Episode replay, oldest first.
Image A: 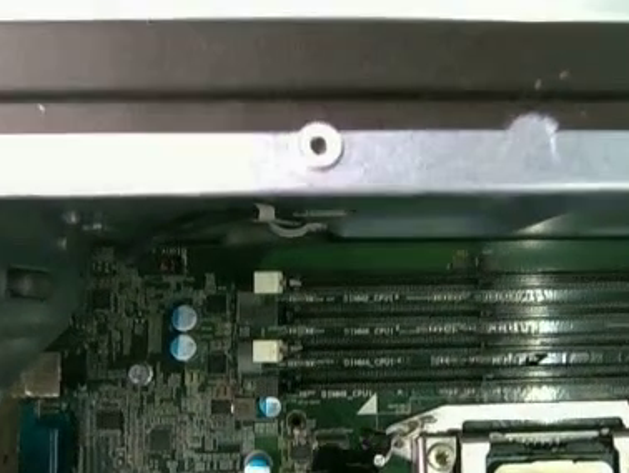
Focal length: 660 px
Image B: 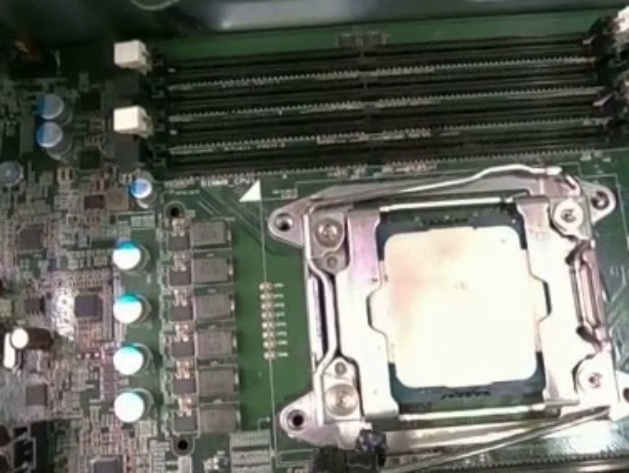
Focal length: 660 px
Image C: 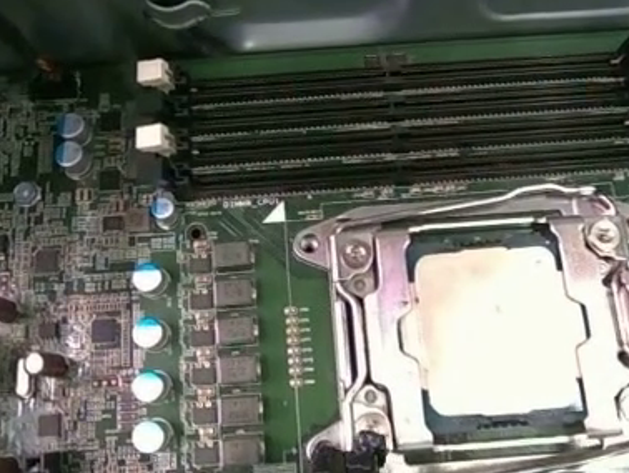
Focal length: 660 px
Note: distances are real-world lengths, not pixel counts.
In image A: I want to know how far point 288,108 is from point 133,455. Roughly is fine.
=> 173 millimetres.
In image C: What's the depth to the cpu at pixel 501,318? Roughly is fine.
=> 178 millimetres.
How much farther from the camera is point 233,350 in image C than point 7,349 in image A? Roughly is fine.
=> 45 millimetres.
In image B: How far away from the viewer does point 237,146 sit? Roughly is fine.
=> 199 millimetres.
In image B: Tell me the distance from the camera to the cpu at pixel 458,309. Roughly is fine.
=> 185 millimetres.
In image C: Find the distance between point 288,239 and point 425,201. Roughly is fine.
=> 41 millimetres.
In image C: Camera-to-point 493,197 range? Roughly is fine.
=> 193 millimetres.
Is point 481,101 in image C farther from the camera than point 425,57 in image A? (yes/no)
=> Yes.
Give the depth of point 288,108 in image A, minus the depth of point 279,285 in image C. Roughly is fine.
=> -118 millimetres.
